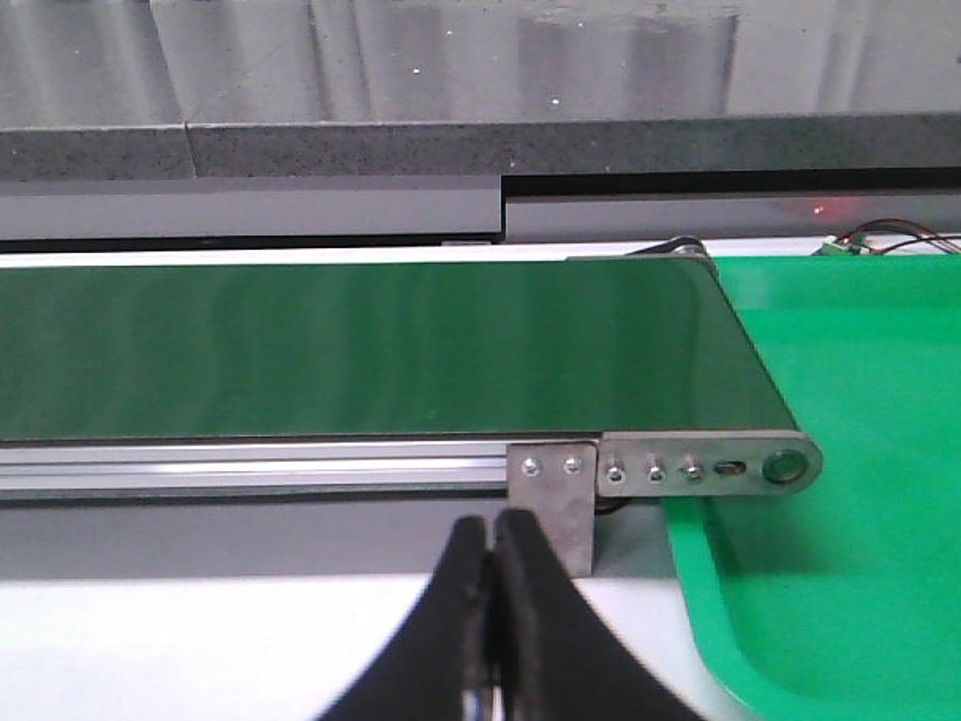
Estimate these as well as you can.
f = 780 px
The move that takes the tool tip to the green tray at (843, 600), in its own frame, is 5.3 in right, 4.8 in down and 6.1 in forward.
